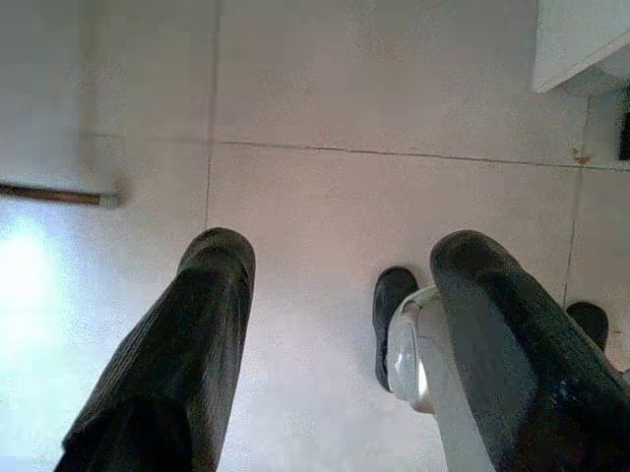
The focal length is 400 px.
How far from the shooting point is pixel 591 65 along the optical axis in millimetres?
457

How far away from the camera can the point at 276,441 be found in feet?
2.090

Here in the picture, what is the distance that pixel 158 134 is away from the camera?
2.014 ft

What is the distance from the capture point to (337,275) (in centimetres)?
61.9

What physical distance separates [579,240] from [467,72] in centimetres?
30.6

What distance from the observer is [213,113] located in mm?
609

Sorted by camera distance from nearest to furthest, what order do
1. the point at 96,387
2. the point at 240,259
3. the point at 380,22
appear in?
the point at 96,387 < the point at 240,259 < the point at 380,22

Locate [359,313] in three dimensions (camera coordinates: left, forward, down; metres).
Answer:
(-0.064, 0.621, 0.125)

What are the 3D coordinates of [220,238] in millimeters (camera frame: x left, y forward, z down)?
(23, 93, 1)

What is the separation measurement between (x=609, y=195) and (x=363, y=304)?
40.4cm

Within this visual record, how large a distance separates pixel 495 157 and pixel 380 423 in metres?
0.447

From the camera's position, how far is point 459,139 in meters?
0.597

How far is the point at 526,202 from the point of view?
600 millimetres

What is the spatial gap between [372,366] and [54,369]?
516mm

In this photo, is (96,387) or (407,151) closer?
(96,387)

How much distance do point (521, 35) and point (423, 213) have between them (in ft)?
0.974

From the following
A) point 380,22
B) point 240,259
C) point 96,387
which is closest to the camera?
point 96,387

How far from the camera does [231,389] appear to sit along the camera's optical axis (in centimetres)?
8.0

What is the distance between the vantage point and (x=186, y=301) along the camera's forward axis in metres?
0.069

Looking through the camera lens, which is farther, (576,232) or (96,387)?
(576,232)

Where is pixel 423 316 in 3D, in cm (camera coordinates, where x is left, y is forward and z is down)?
(-8.5, 32.2, 6.7)

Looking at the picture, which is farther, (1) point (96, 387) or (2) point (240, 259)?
(2) point (240, 259)

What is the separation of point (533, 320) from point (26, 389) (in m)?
0.814
